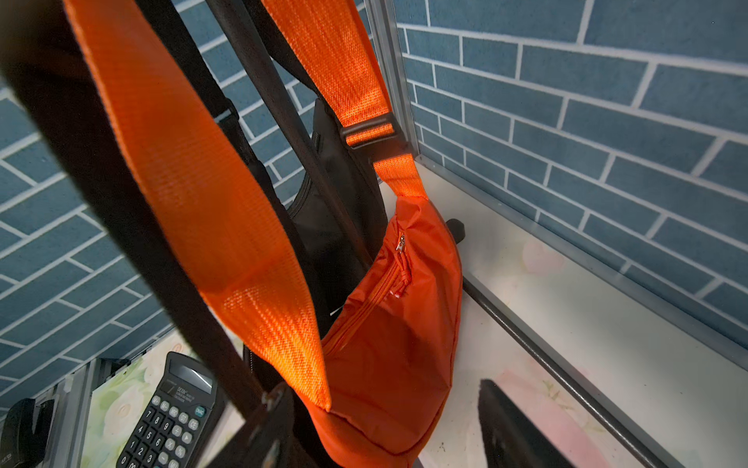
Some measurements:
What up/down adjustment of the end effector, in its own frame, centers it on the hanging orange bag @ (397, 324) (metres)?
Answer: Move 0.12 metres down.
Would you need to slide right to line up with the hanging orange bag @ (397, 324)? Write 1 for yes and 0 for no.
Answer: 1
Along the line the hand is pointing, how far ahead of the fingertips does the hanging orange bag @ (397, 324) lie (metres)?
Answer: About 0.16 metres along the axis.
